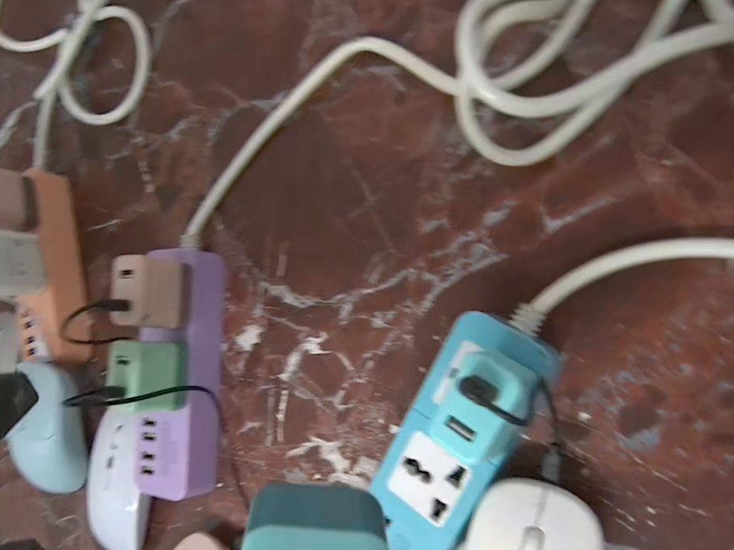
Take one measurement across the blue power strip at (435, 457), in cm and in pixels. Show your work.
Real size ≈ 4.9 cm
Endpoints: (397, 435), (486, 488)
Apparent size = √((486 - 397)² + (488 - 435)²) = 104 px
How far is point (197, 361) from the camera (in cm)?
37.2
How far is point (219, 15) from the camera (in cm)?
40.3
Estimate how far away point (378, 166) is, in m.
0.33
